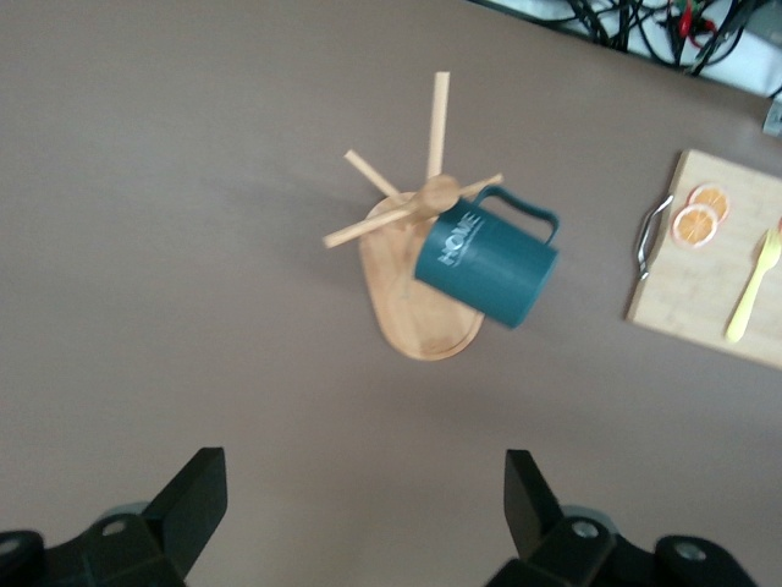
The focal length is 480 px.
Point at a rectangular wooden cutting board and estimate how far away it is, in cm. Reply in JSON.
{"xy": [688, 296], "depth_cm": 63.4}
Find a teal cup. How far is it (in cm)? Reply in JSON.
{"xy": [477, 257], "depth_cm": 36.7}
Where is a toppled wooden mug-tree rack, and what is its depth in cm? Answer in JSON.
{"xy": [424, 323], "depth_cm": 61.4}
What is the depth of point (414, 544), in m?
0.653
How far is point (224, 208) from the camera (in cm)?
59.0
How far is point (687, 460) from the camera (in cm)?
67.5
